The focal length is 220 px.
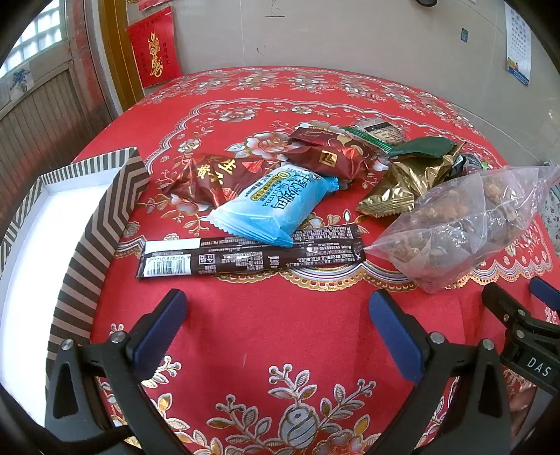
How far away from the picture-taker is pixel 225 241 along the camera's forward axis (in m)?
0.12

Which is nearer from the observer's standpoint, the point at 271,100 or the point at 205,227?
the point at 205,227

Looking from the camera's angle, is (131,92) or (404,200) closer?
(404,200)

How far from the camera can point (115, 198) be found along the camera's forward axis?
125mm

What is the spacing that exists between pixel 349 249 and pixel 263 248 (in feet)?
0.17

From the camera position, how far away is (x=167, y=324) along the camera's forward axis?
8.2cm

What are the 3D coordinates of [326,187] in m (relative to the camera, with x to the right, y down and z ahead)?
(0.033, -0.030, 0.143)

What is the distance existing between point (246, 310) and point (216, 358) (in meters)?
0.03

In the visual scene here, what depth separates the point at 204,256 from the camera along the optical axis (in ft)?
0.38

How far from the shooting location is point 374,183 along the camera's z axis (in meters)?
0.17

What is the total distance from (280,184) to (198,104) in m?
0.27

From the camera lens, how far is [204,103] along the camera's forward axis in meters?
0.28

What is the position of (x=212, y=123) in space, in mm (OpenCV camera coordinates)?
(-80, -133, 234)

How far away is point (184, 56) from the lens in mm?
430

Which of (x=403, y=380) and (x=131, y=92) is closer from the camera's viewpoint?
(x=403, y=380)

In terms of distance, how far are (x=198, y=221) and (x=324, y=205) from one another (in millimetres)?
91

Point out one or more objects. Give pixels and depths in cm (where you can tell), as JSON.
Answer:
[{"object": "long dark stick pack", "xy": [252, 255], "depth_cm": 11.7}, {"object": "striped box", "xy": [98, 224], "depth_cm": 10.8}, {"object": "tiled wall", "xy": [315, 35]}, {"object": "red tablecloth", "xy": [280, 315], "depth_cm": 10.8}, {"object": "light blue packet", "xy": [276, 207], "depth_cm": 11.5}, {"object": "gold packet", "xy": [409, 178]}]

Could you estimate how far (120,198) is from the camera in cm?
13.1
